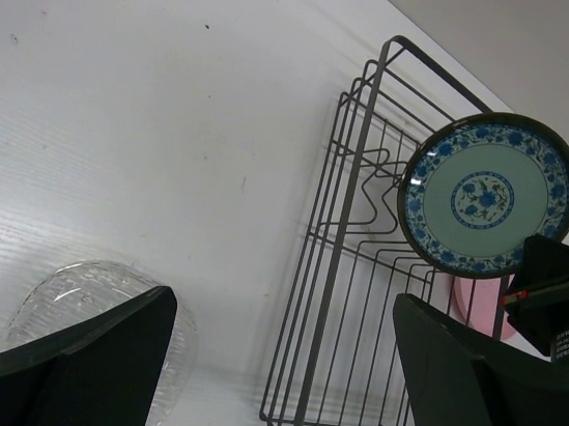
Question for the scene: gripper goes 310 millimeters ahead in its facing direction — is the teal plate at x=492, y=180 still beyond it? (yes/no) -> no
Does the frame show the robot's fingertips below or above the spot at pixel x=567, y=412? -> above
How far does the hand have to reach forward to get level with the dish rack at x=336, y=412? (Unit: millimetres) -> around 74 millimeters
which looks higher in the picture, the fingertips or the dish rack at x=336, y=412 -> the fingertips
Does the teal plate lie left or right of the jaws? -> right
